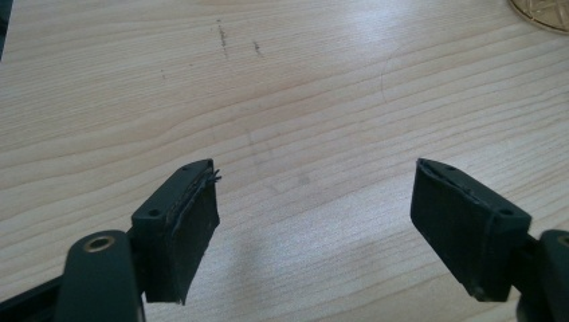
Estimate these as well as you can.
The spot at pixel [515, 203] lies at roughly 13.9 cm from the camera.
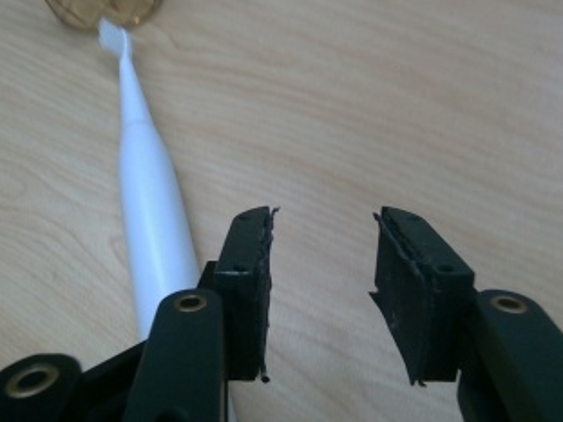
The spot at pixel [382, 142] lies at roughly 19.5 cm from the camera.
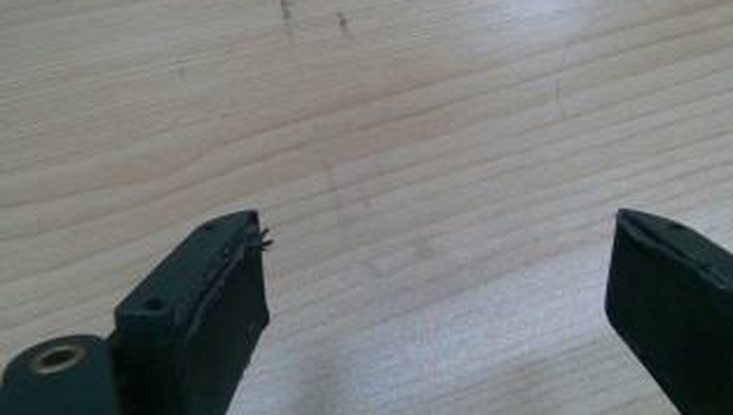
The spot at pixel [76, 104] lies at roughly 18.7 cm from the camera.
